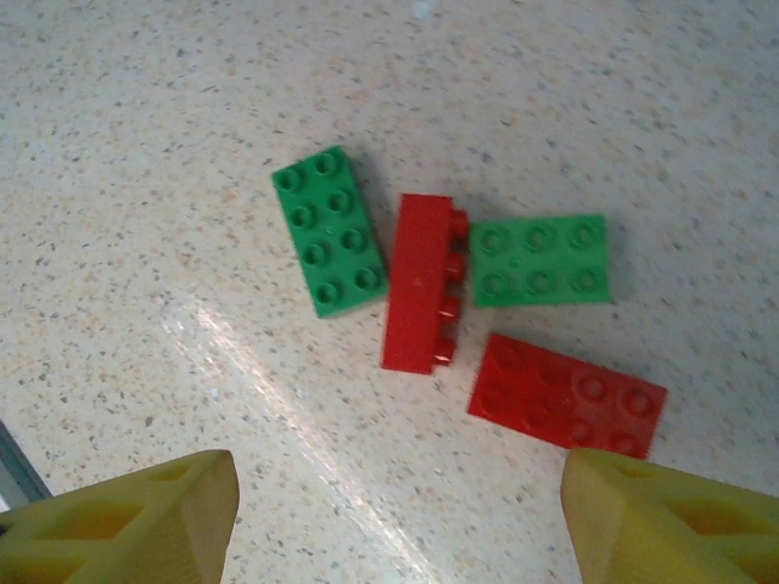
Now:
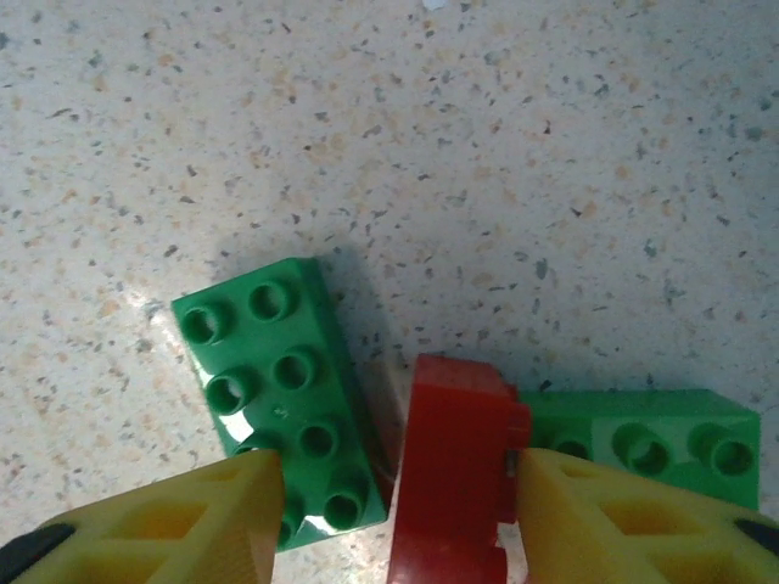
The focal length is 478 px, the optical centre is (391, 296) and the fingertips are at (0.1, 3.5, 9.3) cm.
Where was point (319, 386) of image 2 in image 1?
[351, 212]
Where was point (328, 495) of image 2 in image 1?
[355, 269]
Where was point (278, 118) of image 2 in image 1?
[331, 82]
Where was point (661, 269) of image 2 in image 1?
[557, 153]
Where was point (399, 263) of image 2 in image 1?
[401, 159]
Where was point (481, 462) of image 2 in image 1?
[438, 236]
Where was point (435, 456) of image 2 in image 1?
[412, 234]
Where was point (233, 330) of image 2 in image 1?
[304, 186]
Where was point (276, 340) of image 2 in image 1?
[328, 186]
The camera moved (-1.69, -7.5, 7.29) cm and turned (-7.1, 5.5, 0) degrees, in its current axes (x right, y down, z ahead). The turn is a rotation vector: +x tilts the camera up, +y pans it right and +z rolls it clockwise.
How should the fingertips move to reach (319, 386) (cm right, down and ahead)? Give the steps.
Match in image 1: (351, 212)
Lens distortion: small
Without the rotation = (351, 212) rotated by (7.1, -5.5, 0) degrees = (302, 148)
Shift in y = 148 - 386 = -238 px
Pixels from centre = 148 - 296 = -148 px
Depth = (focal length * move down - pixels from centre * move ahead) / shift = (478 * (-7.5) - (-148) * 7.29) / (-238) = (-3585 - (-1078.92)) / (-238) = -2506.08 / (-238) = 10.5 cm
Right of the camera = (x - centre x) * depth / focal length = (319 - 391) * 10.5 / 478 = -1.6 cm
Down from the camera = (y - centre y) * depth / focal length = (386 - 296) * 10.5 / 478 = 2.0 cm
Offset = (right, down, depth) - fingertips = (-1.6, 2.0, 10.5) - (0.1, 3.5, 9.3) = (-1.7, -1.5, 1.2) cm
Between the fingers? no
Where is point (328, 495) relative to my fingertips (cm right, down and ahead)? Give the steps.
Match in image 1: (355, 269)
Lens distortion: small
Without the rotation = (355, 269) rotated by (7.1, -5.5, 0) degrees = (307, 208)
Shift in y = 208 - 495 = -287 px
Pixels from centre = 208 - 296 = -88 px
Depth = (focal length * move down - pixels from centre * move ahead) / shift = (478 * (-7.5) - (-88) * 7.29) / (-287) = (-3585 - (-641.52)) / (-287) = -2943.48 / (-287) = 10.3 cm
Right of the camera = (x - centre x) * depth / focal length = (328 - 391) * 10.3 / 478 = -1.4 cm
Down from the camera = (y - centre y) * depth / focal length = (495 - 296) * 10.3 / 478 = 4.3 cm
Offset = (right, down, depth) - fingertips = (-1.4, 4.3, 10.3) - (0.1, 3.5, 9.3) = (-1.5, 0.8, 1.0) cm
Between the fingers? maybe
